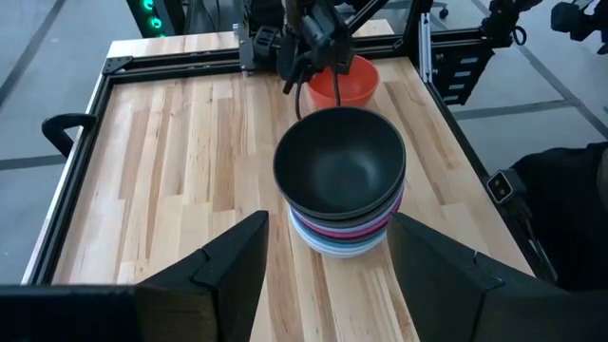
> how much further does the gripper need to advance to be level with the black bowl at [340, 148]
I'd say 0.292 meters.
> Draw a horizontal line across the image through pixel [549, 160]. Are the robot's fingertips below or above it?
In the image, the robot's fingertips are below pixel [549, 160].
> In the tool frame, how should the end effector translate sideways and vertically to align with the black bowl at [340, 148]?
Move 0.034 meters right and 0.051 meters down.
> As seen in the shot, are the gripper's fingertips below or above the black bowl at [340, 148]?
In the shot, the gripper's fingertips are below the black bowl at [340, 148].
